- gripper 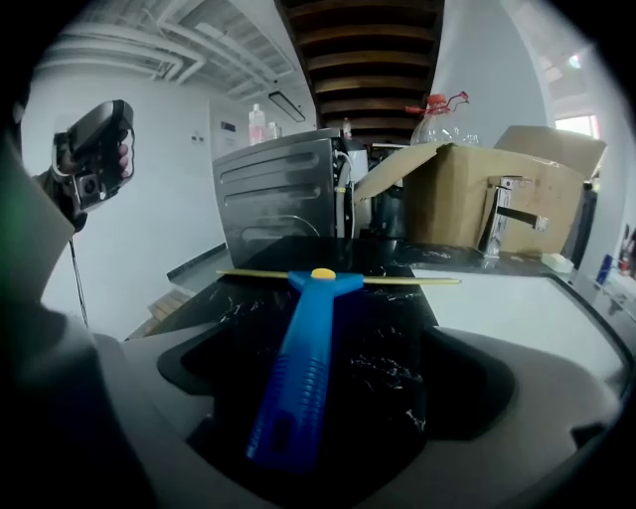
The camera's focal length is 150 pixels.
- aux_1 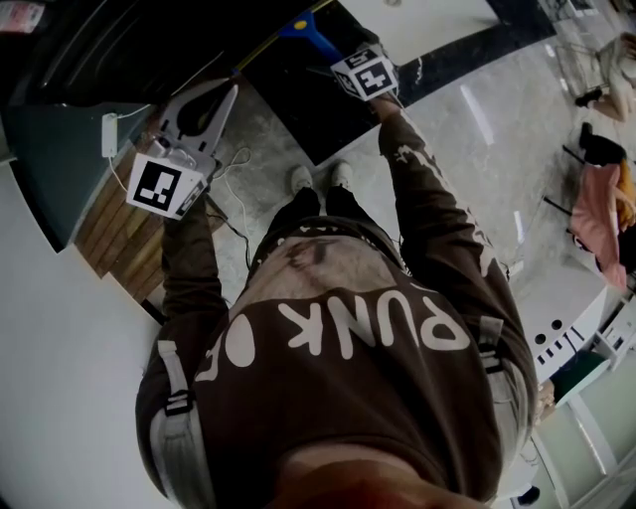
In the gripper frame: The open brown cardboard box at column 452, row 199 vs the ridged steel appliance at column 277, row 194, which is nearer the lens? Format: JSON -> {"value": "open brown cardboard box"}
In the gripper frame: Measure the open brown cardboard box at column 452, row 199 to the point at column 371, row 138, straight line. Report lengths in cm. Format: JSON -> {"value_cm": 209.4}
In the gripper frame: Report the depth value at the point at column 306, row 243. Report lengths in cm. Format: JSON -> {"value_cm": 33.3}
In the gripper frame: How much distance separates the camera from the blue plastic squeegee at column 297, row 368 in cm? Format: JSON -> {"value_cm": 6.3}
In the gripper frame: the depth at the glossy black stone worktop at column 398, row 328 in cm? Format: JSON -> {"value_cm": 11.5}
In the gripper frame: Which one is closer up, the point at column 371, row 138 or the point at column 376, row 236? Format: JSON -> {"value": "point at column 376, row 236"}
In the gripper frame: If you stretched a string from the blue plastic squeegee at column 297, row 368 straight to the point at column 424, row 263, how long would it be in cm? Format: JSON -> {"value_cm": 24.8}
